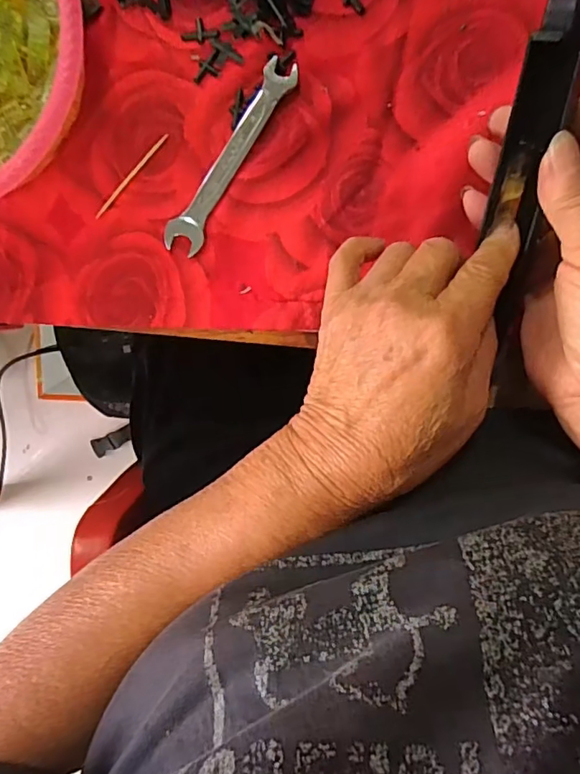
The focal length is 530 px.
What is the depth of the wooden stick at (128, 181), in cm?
30.1
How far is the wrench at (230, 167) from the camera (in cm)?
29.5
